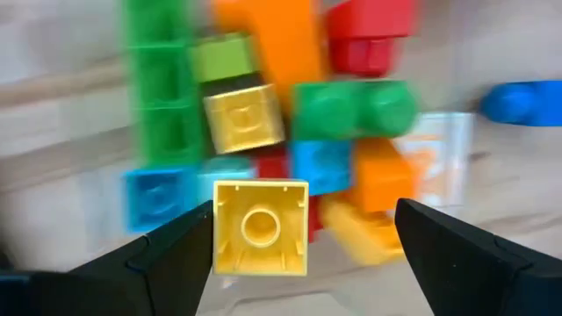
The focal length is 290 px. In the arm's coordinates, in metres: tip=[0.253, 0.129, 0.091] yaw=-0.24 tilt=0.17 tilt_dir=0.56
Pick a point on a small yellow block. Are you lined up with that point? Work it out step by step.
Small yellow block: at (260, 206)
Going straight down, the gripper lands at: (292, 176)
Offset right in the image: about -0.019 m
Offset up in the image: about 0.005 m, after correcting for the viewing angle (in raw pixels, the point is below the landing spot)
Image right, in the arm's axes = (cos(yaw), sin(yaw)) = (cos(-0.24), sin(-0.24)) = (0.971, -0.238)
Image up, in the arm's axes = (-sin(yaw), cos(yaw)) = (0.238, 0.971)
Move = offset right * image right + offset up * image up = -0.019 * (0.971, -0.238) + 0.005 * (0.238, 0.971) = (-0.017, 0.009) m
Target = tip + move = (0.253, 0.129) + (-0.017, 0.009) = (0.236, 0.138) m
Distance to move = sqrt((-0.017)^2 + 0.009^2) = 0.019 m
Lined up (within 0.02 m)? 0.019 < 0.02, so yes
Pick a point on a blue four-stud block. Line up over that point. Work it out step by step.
Blue four-stud block: at (320, 157)
Going straight down, the gripper lands at: (292, 176)
Offset right in the image: about 0.016 m
Offset up in the image: about 0.010 m
Image right, in the arm's axes = (cos(yaw), sin(yaw)) = (cos(-0.24), sin(-0.24)) = (0.971, -0.238)
Image up, in the arm's axes = (-sin(yaw), cos(yaw)) = (0.238, 0.971)
Move = offset right * image right + offset up * image up = 0.016 * (0.971, -0.238) + 0.010 * (0.238, 0.971) = (0.018, 0.006) m
Target = tip + move = (0.253, 0.129) + (0.018, 0.006) = (0.271, 0.135) m
Distance to move = sqrt(0.018^2 + 0.006^2) = 0.019 m
Lined up already (within 0.02 m)? 0.019 < 0.02, so yes
